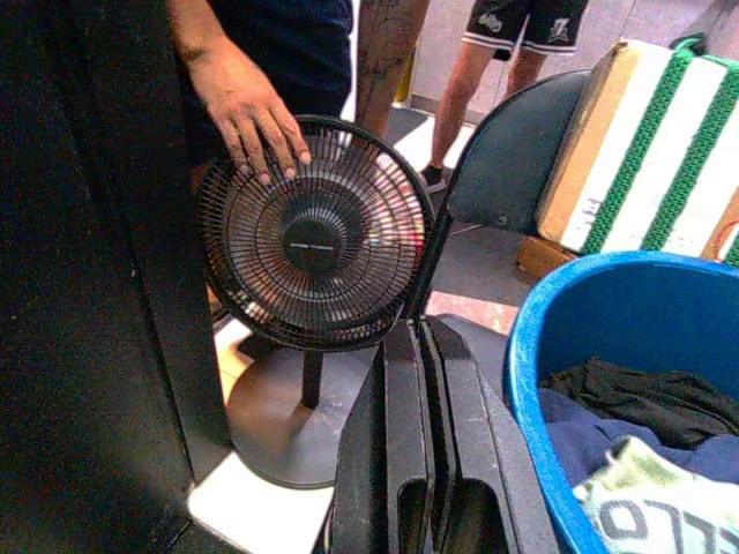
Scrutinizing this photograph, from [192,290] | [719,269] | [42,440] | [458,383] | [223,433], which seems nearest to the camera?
[458,383]

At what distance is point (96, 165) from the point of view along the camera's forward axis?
413mm

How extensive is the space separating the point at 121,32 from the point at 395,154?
33.0 cm

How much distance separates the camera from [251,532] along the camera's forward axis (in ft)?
2.573

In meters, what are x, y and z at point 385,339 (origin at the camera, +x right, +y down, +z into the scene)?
(0.003, 0.014, 0.094)

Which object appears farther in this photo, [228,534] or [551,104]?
[228,534]

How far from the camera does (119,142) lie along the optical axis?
16.83 inches

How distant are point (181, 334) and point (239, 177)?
0.229 m

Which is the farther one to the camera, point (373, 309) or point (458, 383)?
point (373, 309)

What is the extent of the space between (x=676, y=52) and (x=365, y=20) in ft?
1.358

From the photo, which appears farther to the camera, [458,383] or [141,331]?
[141,331]

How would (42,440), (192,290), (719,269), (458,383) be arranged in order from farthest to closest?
(192,290)
(42,440)
(719,269)
(458,383)

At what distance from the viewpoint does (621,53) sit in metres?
0.353

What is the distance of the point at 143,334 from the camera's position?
55.7cm

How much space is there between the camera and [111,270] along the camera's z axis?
47.3cm

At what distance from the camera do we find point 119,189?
1.465 ft

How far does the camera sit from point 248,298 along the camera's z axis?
2.249 feet

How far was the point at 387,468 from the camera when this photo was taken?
0.068m

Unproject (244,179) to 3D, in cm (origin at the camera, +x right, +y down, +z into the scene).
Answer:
(-17.1, -12.3, 62.3)

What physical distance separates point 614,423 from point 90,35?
0.482m

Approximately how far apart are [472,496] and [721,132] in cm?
39.1

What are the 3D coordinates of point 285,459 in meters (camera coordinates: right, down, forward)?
(-0.160, 0.353, 0.865)

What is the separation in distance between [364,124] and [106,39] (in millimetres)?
386
